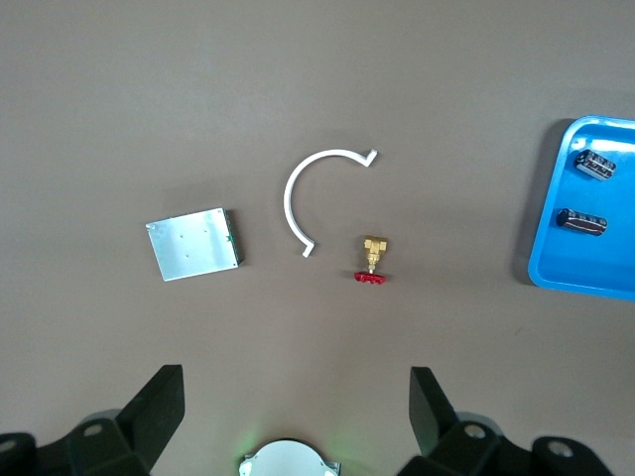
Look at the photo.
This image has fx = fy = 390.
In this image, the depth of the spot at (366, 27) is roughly 56 cm.
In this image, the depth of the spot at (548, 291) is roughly 64 cm.
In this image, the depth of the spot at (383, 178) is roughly 61 cm.
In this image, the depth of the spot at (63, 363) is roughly 72 cm.
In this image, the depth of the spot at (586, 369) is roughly 66 cm.
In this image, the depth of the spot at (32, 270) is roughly 68 cm.
